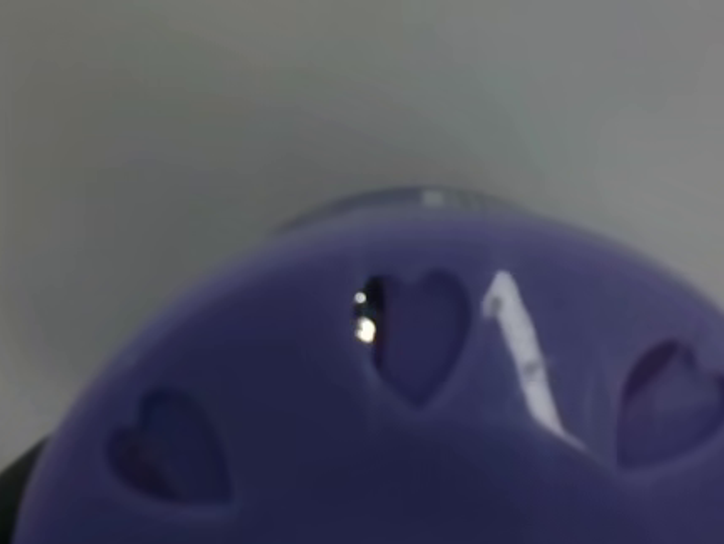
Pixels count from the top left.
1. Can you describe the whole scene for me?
A glossy purple object with a rounded edge fills the lower part of the view, with heart shapes set into its surface and a bright streak of reflected light. Behind it is a plain, blurry grey surface. A small dark patch is visible at the lower left edge.
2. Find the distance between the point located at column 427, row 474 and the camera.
approximately 7.9 centimeters
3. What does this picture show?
It shows a close-up of a shiny, rounded purple object with heart-shaped cutouts or indentations against a plain grey background.
